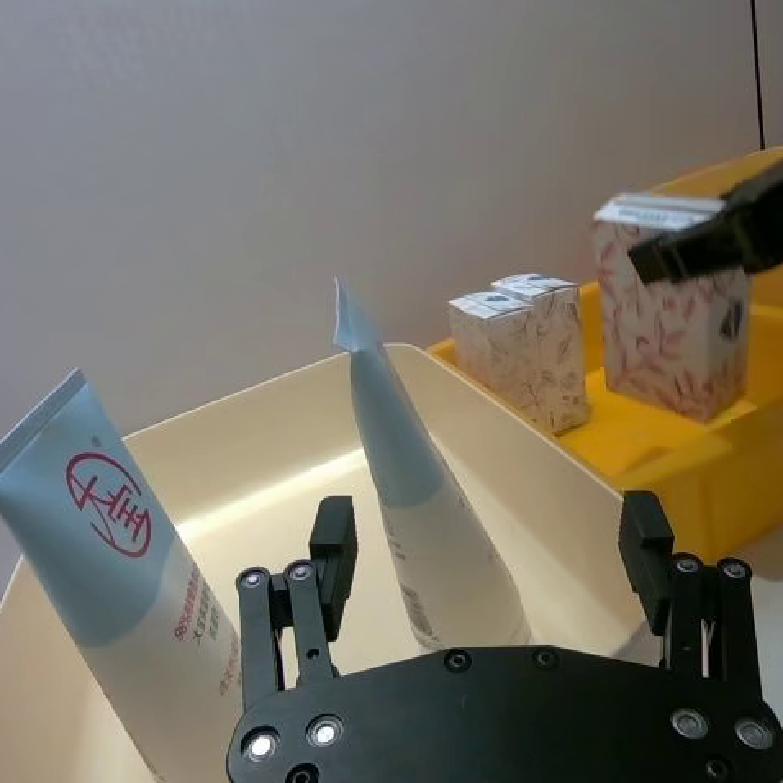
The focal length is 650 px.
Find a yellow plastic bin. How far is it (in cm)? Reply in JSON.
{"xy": [733, 475], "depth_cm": 28.4}
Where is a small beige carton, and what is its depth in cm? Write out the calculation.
Pixel: (551, 295)
Edges: (530, 274), (580, 424)
Size in the image = √((580 − 530)² + (424 − 274)²) = 158 px
Real size ≈ 10.7 cm
Depth = focal length × real size ÷ size in the image = 650 × 10.7 ÷ 158 = 44.0 cm
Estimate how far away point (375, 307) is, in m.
0.481
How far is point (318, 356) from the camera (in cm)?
47.5
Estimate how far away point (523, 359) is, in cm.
40.4
